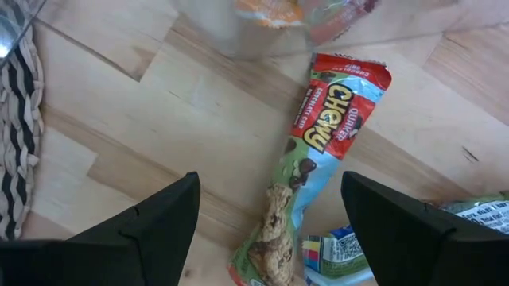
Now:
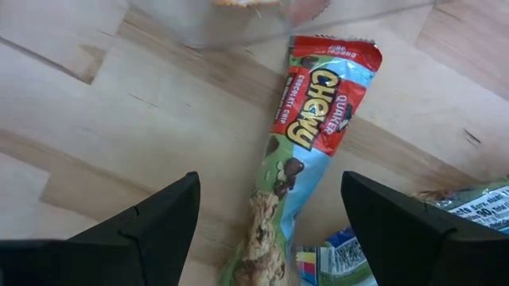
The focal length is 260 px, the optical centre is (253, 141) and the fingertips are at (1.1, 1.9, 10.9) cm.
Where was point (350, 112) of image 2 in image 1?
[360, 123]
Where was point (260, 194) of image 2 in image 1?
[277, 186]
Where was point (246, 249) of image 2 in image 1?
[260, 232]
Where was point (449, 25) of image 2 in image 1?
[456, 53]
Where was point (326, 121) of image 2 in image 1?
[338, 129]
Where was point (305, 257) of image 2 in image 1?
[310, 245]
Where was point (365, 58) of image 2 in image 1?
[377, 78]
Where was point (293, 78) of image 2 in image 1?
[312, 89]
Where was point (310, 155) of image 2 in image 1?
[322, 157]
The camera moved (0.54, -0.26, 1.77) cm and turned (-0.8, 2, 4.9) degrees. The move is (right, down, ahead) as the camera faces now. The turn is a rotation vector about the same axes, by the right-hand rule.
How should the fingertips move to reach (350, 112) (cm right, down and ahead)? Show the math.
Match in image 1: (360, 123)
Lens distortion: small
Corrected for the turn = (360, 123) rotated by (0.8, -2, -4.9) degrees = (348, 111)
Parallax in x = 348 - 350 = -2 px, too small to triangulate
Depth: about 10.5 cm
Right of the camera = (x - centre x) * depth / focal length = (350 - 253) * 10.5 / 260 = 3.9 cm
Down from the camera = (y - centre y) * depth / focal length = (112 - 141) * 10.5 / 260 = -1.2 cm
Offset = (right, down, depth) - fingertips = (3.9, -1.2, 10.5) - (1.1, 1.9, 10.9) = (2.8, -3.1, -0.4) cm
Between the fingers? no
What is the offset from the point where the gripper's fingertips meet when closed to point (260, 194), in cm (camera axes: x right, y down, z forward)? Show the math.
Match in image 1: (277, 186)
Lens distortion: small
Corrected for the turn = (277, 186) rotated by (0.8, -2, -4.9) degrees = (271, 180)
Parallax in y = 180 - 194 = -14 px
Pixels from centre = 180 - 141 = 39 px
Depth = (focal length * move down - pixels from centre * move ahead) / parallax = (260 * (-0.26) - 39 * 1.77) / (-14) = (-67.6 - 69.03) / (-14) = -136.63 / (-14) = 9.8 cm
Right of the camera = (x - centre x) * depth / focal length = (260 - 253) * 9.8 / 260 = 0.3 cm
Down from the camera = (y - centre y) * depth / focal length = (194 - 141) * 9.8 / 260 = 2.0 cm
Offset = (right, down, depth) - fingertips = (0.3, 2.0, 9.8) - (1.1, 1.9, 10.9) = (-0.8, 0.1, -1.1) cm
Between the fingers? yes
